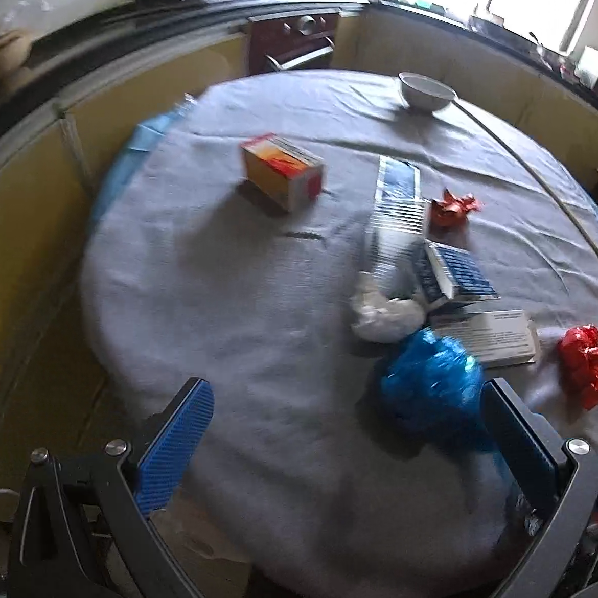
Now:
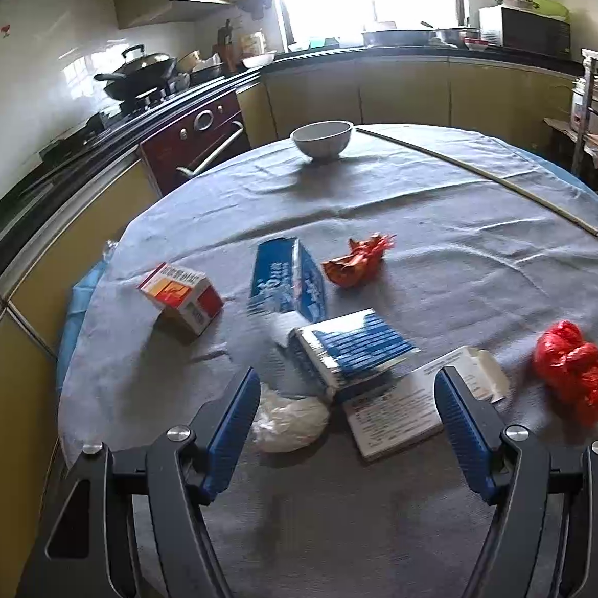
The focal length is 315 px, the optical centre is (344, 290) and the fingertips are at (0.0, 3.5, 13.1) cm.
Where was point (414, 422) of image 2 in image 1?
[481, 352]
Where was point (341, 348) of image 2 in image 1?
[456, 270]
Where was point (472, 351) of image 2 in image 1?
[526, 317]
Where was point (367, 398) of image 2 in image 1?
[450, 319]
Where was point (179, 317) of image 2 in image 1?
[273, 190]
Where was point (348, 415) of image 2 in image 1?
[432, 328]
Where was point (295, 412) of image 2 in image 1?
[409, 308]
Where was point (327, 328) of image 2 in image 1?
[446, 250]
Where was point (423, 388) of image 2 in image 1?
[492, 328]
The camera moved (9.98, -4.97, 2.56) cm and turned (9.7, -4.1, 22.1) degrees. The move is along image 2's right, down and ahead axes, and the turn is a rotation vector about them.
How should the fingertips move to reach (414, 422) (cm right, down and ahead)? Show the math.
In image 1: (481, 352)
Lens distortion: too large to triangulate
Estimated depth ≈ 19.4 cm
Right of the camera ≈ 4.6 cm
Down from the camera ≈ 8.9 cm
From the fingertips = (right, down, depth) - fingertips = (4.6, 8.9, 19.4) - (0.0, 3.5, 13.1) = (4.6, 5.4, 6.3) cm
Would the fingertips close on that exact spot? no
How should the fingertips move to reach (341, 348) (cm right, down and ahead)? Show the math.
In image 1: (456, 270)
Lens distortion: small
Corrected for the turn = (456, 270) rotated by (-9.7, 4.1, -22.1) degrees = (475, 276)
Shift in x = 475 - 341 = 134 px
Pixels from centre = 475 - 344 = 131 px
Depth = (focal length * move right - pixels from centre * move ahead) / shift = (315 * 9.98 - 131 * 2.56) / 134 = (3143.7 - 335.36) / 134 = 2808.34 / 134 = 21.0 cm
Right of the camera = (x - centre x) * depth / focal length = (341 - 344) * 21.0 / 315 = -0.2 cm
Down from the camera = (y - centre y) * depth / focal length = (348 - 290) * 21.0 / 315 = 3.9 cm
From the fingertips = (right, down, depth) - fingertips = (-0.2, 3.9, 21.0) - (0.0, 3.5, 13.1) = (-0.2, 0.4, 7.9) cm
Would the fingertips close on that exact spot? no
